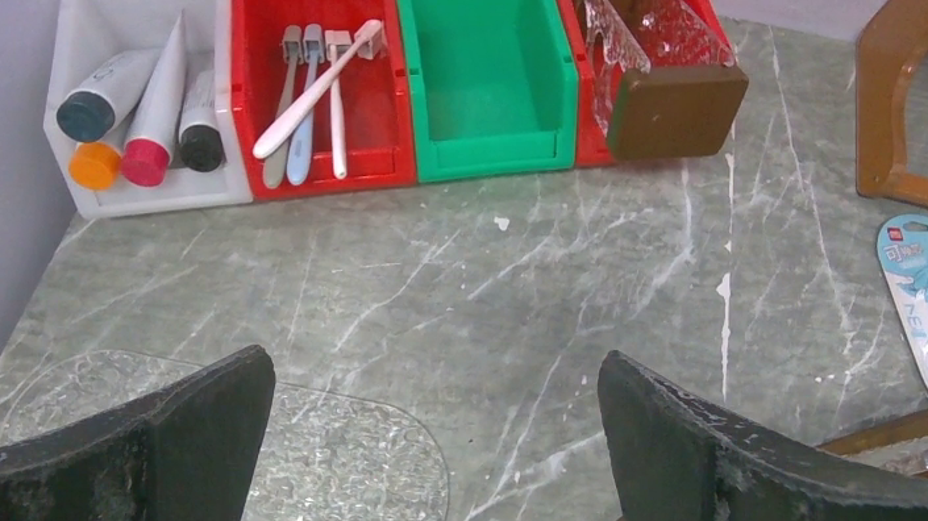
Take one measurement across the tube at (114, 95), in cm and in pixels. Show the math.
True size: about 3.5 cm
Edges: (93, 71), (129, 111)
Apparent size = sqrt((129 - 93)^2 + (111 - 71)^2) = 54 px
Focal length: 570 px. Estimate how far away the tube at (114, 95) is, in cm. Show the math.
Distance from the camera = focal length * true size / apparent size = 570 * 3.5 / 54 = 36.9 cm
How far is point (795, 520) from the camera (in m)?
0.063
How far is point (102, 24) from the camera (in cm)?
42.9
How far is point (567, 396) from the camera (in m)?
0.397
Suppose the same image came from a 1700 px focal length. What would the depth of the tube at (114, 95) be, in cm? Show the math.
Distance from the camera = focal length * true size / apparent size = 1700 * 3.5 / 54 = 110.2 cm
